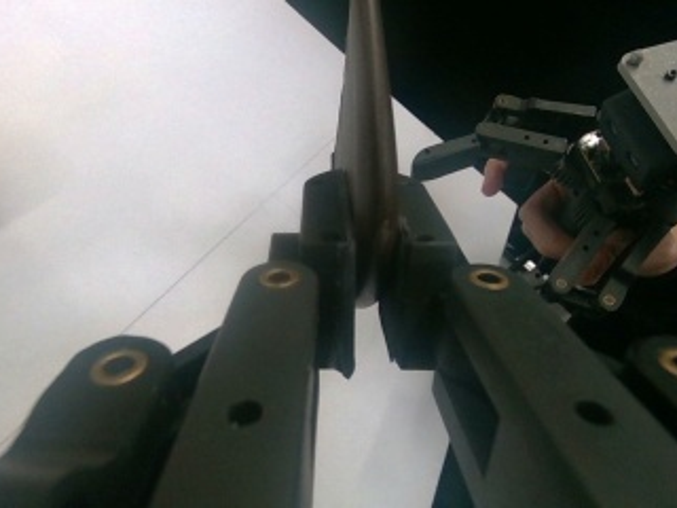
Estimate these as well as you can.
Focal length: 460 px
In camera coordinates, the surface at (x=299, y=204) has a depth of 0.349 m.
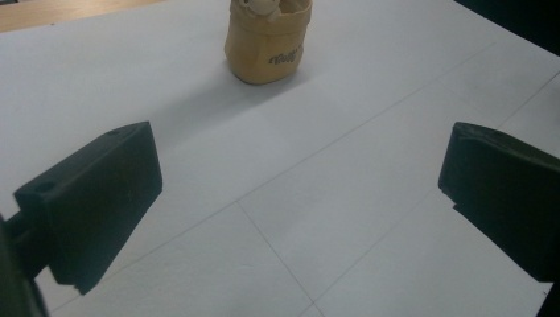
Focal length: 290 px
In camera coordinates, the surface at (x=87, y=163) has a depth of 0.063 m.
